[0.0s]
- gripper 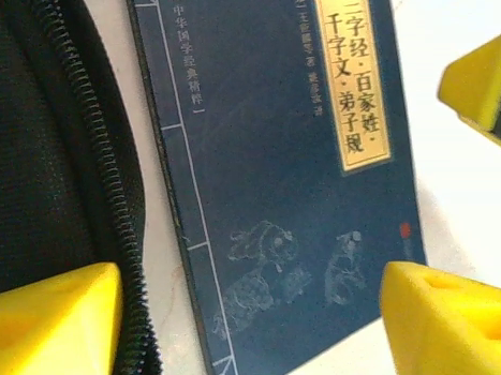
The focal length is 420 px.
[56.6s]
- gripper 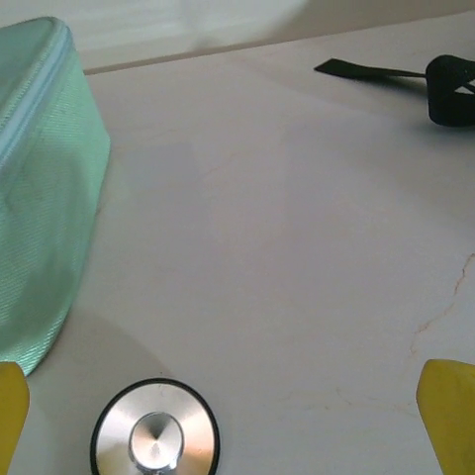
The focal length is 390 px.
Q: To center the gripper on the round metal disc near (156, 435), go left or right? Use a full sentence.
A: From the hand's current position, the round metal disc near (156, 435) is to the left.
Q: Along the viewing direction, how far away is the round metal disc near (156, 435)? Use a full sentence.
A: Measured from the camera, the round metal disc near (156, 435) is 14.1 centimeters away.
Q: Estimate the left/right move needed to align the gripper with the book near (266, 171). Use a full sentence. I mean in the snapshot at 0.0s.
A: To be in line with the book near (266, 171), the fingertips should slide 0.7 centimeters to the right.
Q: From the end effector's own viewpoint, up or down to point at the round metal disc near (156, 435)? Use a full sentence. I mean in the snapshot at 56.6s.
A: For pointing at the round metal disc near (156, 435), the required shift in the wrist image is down.
